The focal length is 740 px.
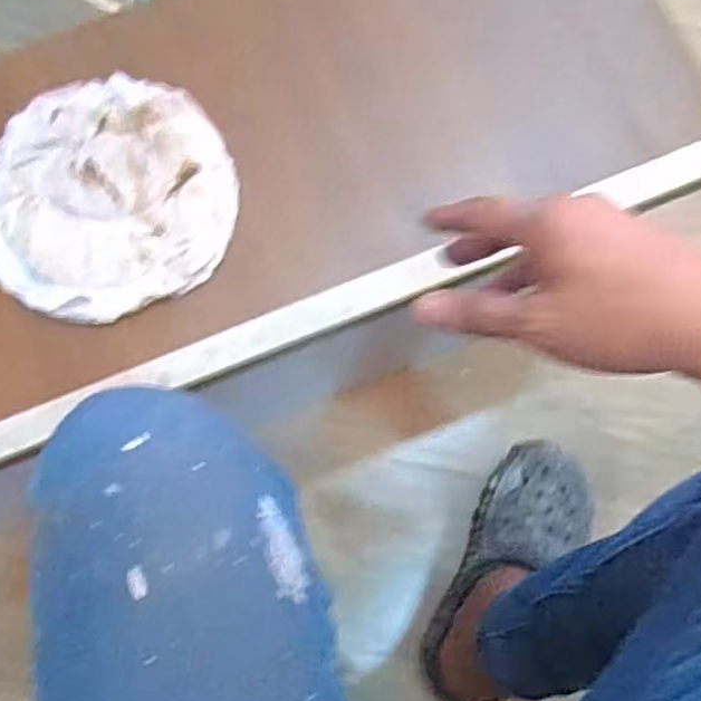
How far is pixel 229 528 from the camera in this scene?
1.113 ft

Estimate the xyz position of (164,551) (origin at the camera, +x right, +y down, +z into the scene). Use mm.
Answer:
(-85, 92, 322)

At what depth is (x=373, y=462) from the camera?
31.84 inches

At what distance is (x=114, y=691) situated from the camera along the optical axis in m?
0.313

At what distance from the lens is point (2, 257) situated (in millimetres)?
505

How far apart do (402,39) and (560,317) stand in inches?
12.88

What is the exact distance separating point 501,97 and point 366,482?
419 millimetres

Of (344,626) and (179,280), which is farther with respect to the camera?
(344,626)

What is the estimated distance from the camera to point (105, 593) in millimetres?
320

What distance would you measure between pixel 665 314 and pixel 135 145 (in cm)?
37.8

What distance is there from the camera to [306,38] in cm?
56.6

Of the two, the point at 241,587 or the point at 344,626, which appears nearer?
the point at 241,587

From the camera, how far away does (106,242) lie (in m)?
0.508

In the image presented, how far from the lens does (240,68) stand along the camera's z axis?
55.4 centimetres

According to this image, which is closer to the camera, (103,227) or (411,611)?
(103,227)

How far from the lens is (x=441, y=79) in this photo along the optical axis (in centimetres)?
56.1

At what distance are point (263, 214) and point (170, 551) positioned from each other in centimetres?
28.1

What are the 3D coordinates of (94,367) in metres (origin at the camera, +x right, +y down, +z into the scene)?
(-0.179, 0.013, 0.497)

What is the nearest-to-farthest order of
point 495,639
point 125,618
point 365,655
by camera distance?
point 125,618
point 495,639
point 365,655

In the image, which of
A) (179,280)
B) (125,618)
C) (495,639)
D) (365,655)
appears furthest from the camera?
(365,655)

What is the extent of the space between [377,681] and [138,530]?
1.661 ft

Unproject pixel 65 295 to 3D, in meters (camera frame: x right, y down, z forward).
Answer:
(-0.199, -0.037, 0.499)

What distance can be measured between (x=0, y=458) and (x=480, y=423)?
53.7cm
